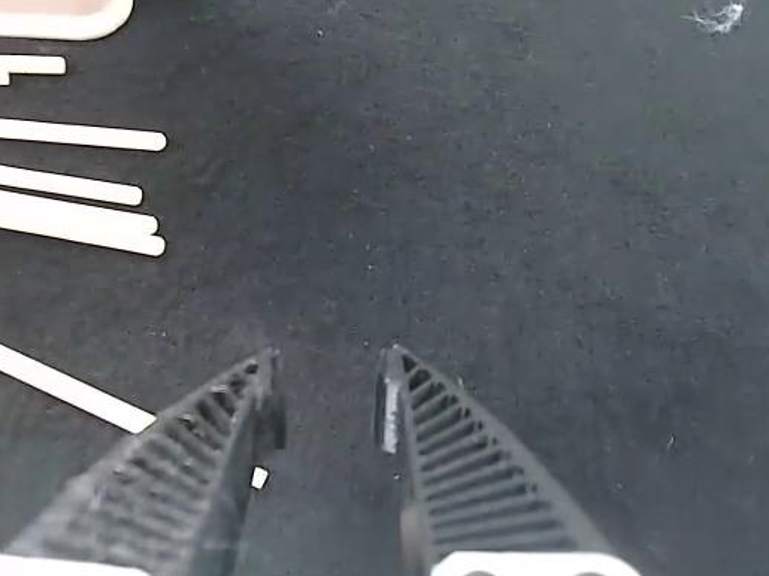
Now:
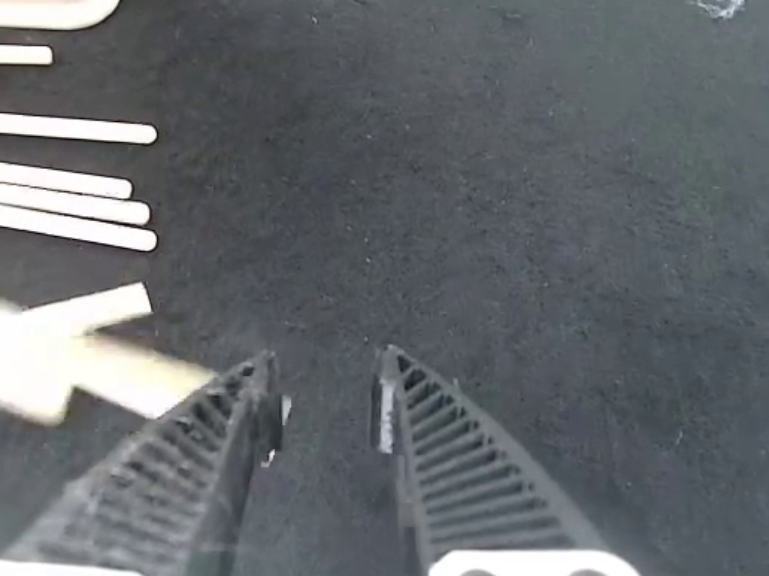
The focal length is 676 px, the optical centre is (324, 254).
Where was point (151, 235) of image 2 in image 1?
[160, 240]
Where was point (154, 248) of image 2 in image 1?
[163, 253]
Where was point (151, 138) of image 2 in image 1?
[161, 145]
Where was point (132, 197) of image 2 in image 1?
[142, 203]
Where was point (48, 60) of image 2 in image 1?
[62, 70]
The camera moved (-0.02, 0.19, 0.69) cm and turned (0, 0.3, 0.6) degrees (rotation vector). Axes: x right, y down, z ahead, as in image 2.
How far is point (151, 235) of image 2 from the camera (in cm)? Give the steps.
In image 1: (160, 240)
Lens distortion: small
With the camera's turn undone = (160, 240) rotated by (0, -0.3, -0.6) degrees = (156, 242)
Parallax in y = 242 - 235 = 7 px, too small to triangulate
Estimated depth ~ 20.6 cm
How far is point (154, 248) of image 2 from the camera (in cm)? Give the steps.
In image 1: (163, 253)
Lens distortion: small
With the camera's turn undone = (163, 253) rotated by (0, -0.3, -0.6) degrees = (159, 255)
Parallax in y = 255 - 248 = 7 px, too small to triangulate
Estimated depth ~ 20.5 cm
